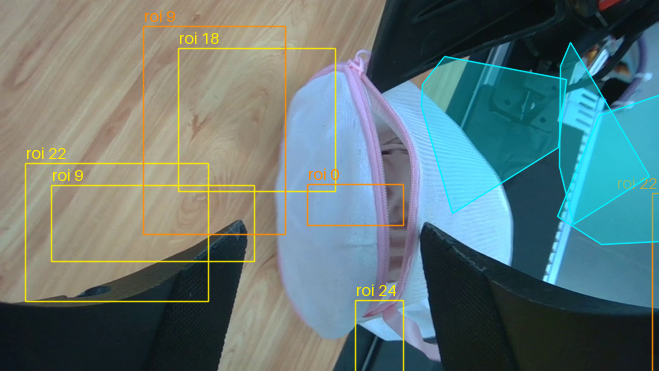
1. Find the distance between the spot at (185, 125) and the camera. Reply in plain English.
Maybe 30.0 centimeters.
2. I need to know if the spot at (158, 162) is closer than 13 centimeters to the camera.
No
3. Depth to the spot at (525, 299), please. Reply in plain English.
Roughly 7.0 centimeters.
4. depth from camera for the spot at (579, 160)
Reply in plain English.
Looks like 33.4 centimeters.
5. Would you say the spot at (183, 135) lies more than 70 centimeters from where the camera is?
No
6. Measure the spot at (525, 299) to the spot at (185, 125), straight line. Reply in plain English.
It comes to 29.9 centimeters.
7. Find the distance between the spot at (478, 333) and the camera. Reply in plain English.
The camera is 8.9 centimeters from the spot at (478, 333).
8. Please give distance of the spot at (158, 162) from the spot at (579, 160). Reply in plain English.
Around 40.3 centimeters.
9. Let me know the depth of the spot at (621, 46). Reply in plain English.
Roughly 30.7 centimeters.
